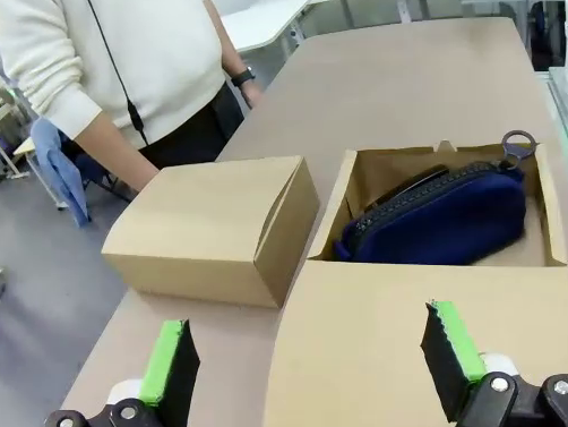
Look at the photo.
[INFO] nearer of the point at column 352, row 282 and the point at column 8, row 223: The point at column 352, row 282
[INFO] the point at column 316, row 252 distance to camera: 41.6 cm
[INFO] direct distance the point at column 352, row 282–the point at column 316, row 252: 6.4 cm
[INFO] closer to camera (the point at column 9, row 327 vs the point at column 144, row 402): The point at column 144, row 402
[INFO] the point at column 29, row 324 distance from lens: 170.6 cm
